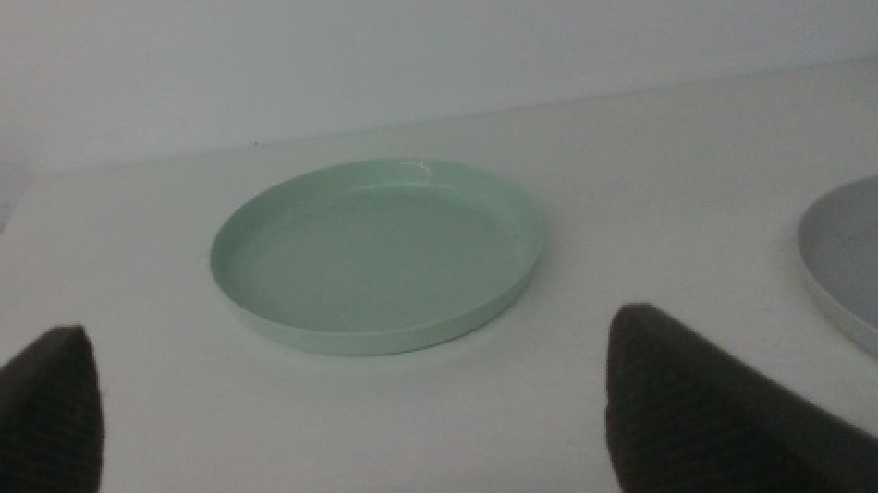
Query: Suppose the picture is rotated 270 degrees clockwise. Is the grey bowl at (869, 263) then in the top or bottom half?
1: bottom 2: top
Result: 2
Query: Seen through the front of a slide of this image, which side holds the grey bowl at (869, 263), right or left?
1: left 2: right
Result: 2
